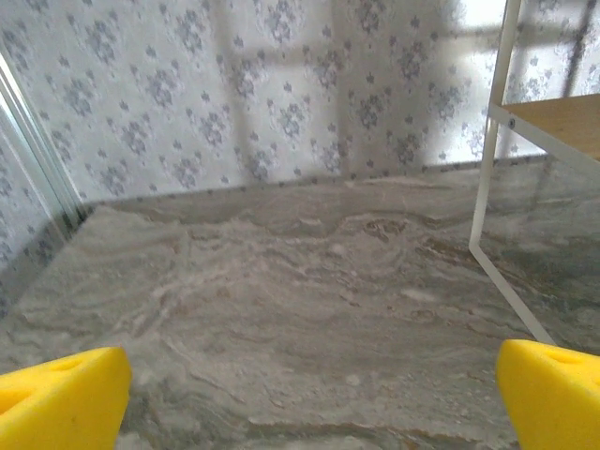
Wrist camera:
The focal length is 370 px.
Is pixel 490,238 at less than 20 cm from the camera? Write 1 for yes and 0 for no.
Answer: 0
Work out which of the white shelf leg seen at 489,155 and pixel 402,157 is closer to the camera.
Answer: The white shelf leg seen at 489,155
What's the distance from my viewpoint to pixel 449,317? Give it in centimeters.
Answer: 33.8 cm
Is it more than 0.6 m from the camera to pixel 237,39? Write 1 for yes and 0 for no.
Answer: 0
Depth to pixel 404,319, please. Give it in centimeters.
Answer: 34.1 cm
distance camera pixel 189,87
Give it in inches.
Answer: 20.1 in
